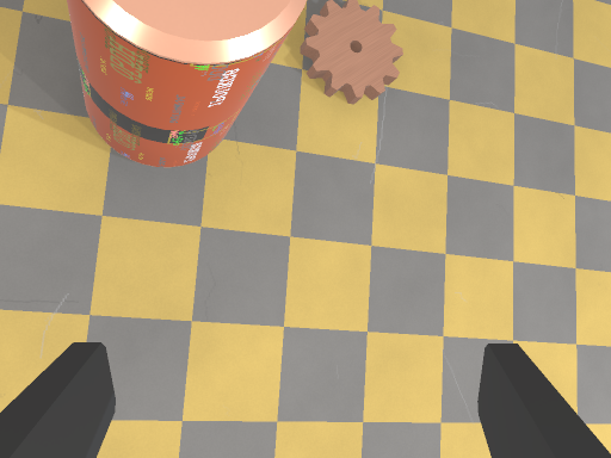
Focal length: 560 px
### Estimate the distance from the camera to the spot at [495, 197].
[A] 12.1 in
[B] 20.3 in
[A]

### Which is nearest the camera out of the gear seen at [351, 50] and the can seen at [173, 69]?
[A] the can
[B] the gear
[A]

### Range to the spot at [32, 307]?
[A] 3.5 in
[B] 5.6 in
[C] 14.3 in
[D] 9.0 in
[D]

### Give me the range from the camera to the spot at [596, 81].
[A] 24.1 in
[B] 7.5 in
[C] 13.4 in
[C]

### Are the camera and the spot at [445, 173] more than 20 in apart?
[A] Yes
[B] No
[B]

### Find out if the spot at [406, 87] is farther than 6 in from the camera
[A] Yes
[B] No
[A]

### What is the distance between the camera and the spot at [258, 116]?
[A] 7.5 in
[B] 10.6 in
[B]

